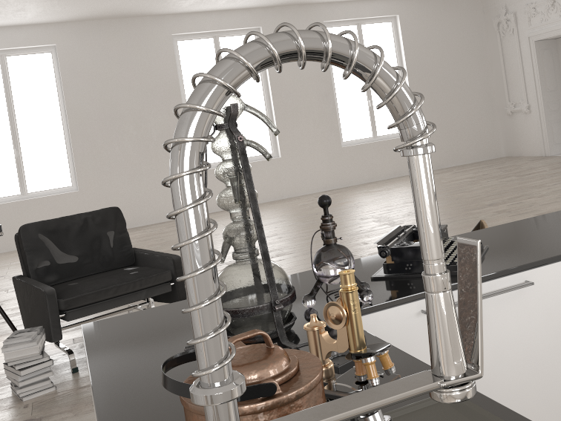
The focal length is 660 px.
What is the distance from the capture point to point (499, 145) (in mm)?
14722

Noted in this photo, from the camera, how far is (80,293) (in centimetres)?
453

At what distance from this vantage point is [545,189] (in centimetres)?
907

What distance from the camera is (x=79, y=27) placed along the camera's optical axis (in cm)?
1166

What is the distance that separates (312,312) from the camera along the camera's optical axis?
185 centimetres

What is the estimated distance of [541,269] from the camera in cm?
200

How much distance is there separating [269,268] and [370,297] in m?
0.36

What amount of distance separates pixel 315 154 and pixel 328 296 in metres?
11.5

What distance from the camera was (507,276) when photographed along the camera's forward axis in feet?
6.42

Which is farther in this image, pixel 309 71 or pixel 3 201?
pixel 309 71

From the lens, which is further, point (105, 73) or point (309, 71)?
point (309, 71)

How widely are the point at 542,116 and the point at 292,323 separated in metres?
13.0

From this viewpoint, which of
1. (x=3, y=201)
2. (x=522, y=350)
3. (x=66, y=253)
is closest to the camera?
(x=522, y=350)

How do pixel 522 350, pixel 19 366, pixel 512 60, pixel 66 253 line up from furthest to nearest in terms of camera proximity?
pixel 512 60, pixel 66 253, pixel 19 366, pixel 522 350

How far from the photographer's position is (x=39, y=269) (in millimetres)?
5074

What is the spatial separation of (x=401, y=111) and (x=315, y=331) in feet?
2.15

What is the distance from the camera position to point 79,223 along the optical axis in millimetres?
5318

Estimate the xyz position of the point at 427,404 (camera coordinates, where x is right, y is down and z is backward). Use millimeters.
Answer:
(256, 336, -1176)

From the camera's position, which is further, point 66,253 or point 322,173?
point 322,173

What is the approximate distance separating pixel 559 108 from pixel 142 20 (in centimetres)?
865

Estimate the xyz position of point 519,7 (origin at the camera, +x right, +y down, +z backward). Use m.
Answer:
(5.06, -4.27, -13.26)

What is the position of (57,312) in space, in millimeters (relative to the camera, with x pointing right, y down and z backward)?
(-1444, 650, -4445)

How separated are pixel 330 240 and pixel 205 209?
1.48 meters
